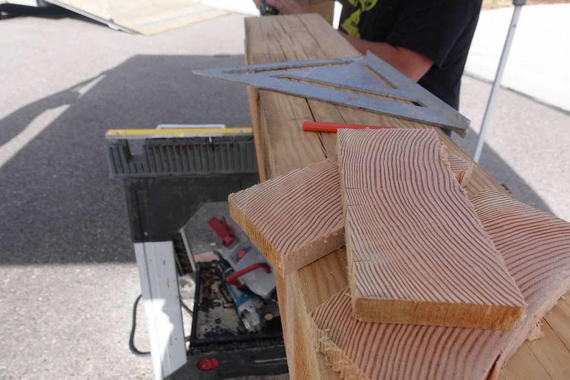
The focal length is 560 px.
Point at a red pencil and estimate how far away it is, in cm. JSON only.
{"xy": [334, 126], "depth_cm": 80.2}
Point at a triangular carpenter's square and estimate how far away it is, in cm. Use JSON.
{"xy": [349, 88], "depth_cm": 92.9}
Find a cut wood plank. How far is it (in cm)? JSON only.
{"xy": [297, 213], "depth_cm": 61.2}
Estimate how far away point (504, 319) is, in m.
0.499
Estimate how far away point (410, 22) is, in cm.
127.2
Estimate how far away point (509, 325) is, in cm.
50.1
